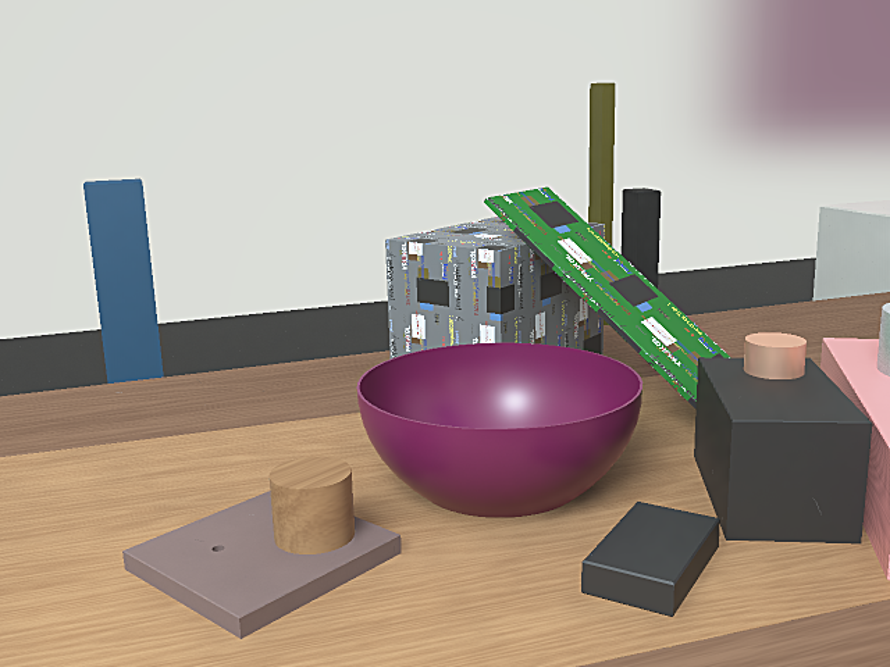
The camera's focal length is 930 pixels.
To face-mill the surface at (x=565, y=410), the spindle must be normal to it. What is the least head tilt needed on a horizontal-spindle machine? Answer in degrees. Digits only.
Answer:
32
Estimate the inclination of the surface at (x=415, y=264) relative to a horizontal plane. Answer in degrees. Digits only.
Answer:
90
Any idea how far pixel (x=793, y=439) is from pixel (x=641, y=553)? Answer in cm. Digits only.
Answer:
9
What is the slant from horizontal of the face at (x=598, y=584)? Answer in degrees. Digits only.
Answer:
90
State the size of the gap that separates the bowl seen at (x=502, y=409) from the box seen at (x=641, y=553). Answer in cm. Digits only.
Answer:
2
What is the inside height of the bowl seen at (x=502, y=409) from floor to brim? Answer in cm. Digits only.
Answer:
6
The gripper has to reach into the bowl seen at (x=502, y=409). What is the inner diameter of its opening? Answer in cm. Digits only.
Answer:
15
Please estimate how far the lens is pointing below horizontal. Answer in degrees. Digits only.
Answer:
15
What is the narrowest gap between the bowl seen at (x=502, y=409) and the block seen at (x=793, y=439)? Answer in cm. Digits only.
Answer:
3
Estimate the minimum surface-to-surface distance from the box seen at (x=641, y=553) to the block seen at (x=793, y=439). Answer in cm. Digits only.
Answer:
1
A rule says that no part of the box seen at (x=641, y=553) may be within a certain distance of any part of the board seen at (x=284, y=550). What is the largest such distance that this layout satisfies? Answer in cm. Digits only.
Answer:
9
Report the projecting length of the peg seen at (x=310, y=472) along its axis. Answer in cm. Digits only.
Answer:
3
